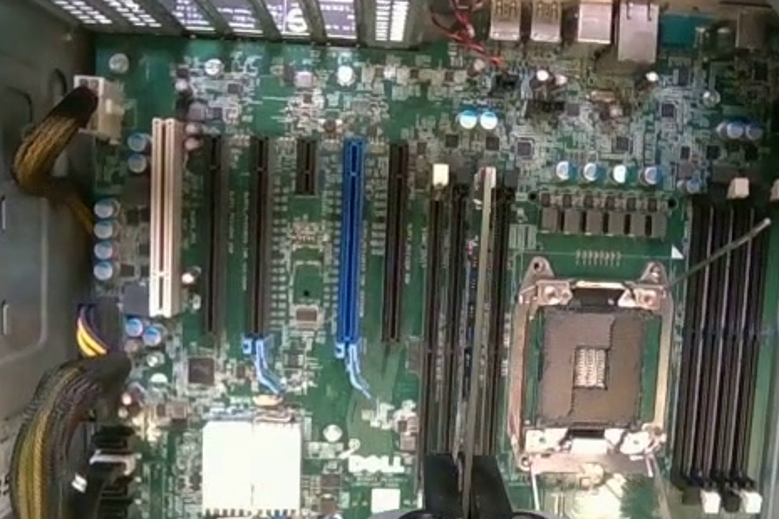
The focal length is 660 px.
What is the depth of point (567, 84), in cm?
30.1
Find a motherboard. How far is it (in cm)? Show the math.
Position in the image: (374, 260)
Edges: (125, 314), (776, 287)
Apparent size = sqrt((776 - 125)**2 + (314 - 287)**2) = 652 px
Real size ~ 30.5 cm
Depth = focal length * real size / apparent size = 660 * 30.5 / 652 = 30.9 cm
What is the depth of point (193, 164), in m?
0.295
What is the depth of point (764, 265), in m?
0.310
